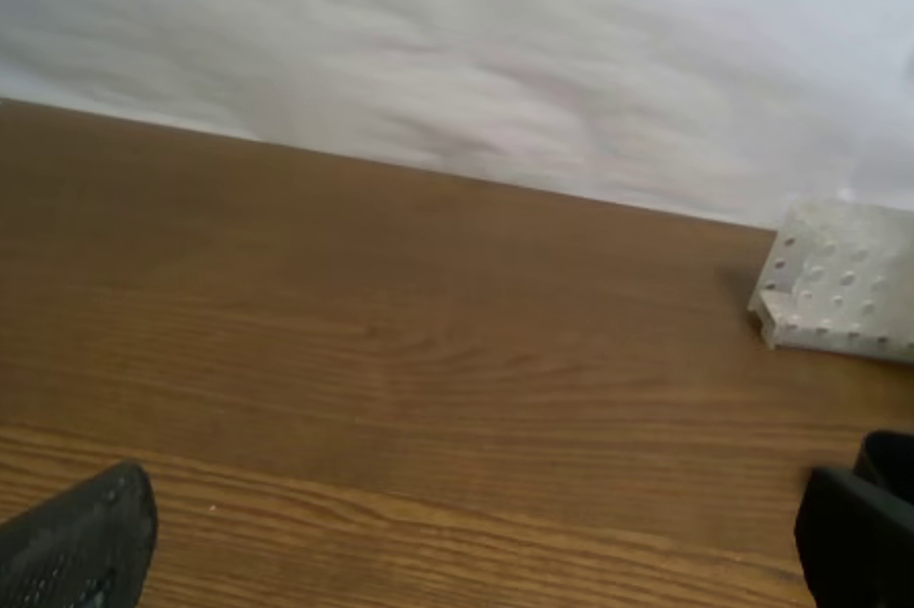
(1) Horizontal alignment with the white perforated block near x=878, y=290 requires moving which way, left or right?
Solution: right
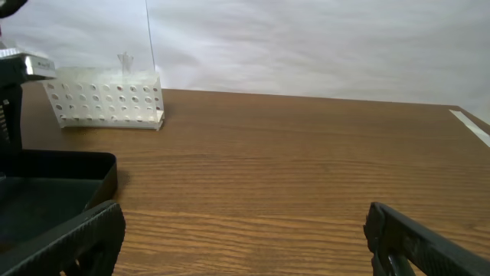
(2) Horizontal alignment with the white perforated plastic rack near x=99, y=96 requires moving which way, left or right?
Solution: left
